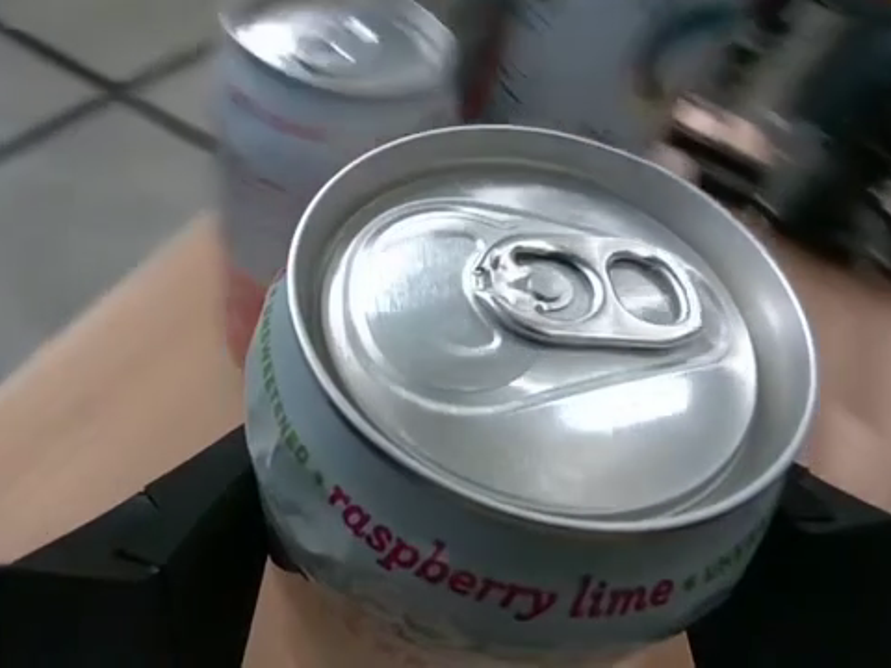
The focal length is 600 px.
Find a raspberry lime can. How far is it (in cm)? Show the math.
Location: (526, 388)
Opposite edges: (266, 307), (774, 510)
Apparent size = sqrt((774 - 266)**2 + (510 - 307)**2) = 547 px
Real size ~ 6.3 cm
Depth = focal length * real size / apparent size = 600 * 6.3 / 547 = 6.9 cm
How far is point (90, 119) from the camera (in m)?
1.809
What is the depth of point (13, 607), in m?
0.040
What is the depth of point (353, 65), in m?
0.139
